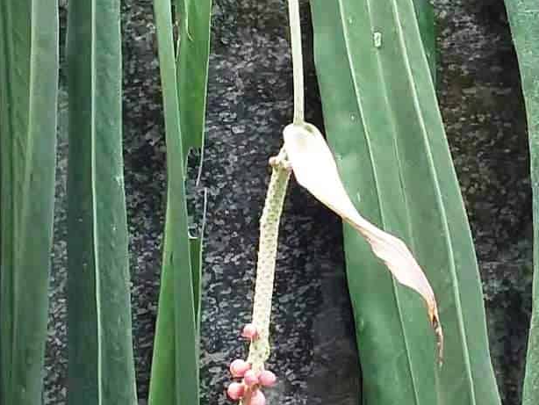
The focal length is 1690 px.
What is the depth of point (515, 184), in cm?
122.2
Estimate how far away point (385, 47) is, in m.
1.025
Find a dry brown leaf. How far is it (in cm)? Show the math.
Position in the image: (338, 200)
Edge pixels: (285, 130), (442, 352)
Apparent span = √((442 - 285)² + (352 - 130)²) = 272 px
Actual span ≈ 13.9 cm
Depth = focal length × actual span / apparent span = 1690 × 13.9 / 272 = 86.4 cm
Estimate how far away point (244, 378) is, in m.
0.846
